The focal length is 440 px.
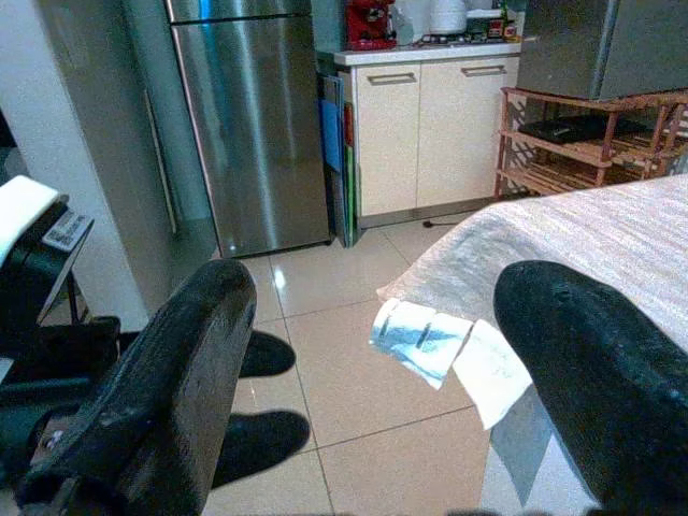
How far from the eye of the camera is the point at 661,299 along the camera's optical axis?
8.16 inches

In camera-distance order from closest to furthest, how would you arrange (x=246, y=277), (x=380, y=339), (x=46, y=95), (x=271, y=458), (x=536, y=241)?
(x=246, y=277) → (x=271, y=458) → (x=536, y=241) → (x=380, y=339) → (x=46, y=95)

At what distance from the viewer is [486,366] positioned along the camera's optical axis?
1.040 feet

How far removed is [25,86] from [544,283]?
110.4 cm

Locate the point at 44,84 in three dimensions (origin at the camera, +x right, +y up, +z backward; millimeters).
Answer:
(-612, 343, -885)

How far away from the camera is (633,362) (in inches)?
2.50

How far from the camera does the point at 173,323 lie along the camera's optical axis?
72 mm

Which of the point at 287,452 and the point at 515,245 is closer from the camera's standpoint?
the point at 287,452

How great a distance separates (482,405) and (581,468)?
0.253 metres

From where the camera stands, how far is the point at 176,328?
0.070 metres

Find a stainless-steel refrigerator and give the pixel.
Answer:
(247,117)

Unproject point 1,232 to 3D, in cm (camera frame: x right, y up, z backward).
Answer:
(-9.5, 0.6, -12.1)

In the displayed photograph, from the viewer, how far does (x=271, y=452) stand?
0.161 meters

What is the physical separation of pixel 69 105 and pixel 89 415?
3.490ft

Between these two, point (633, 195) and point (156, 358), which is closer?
point (156, 358)

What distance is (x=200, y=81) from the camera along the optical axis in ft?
4.331

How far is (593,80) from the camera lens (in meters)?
1.213

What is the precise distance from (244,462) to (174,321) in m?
0.108
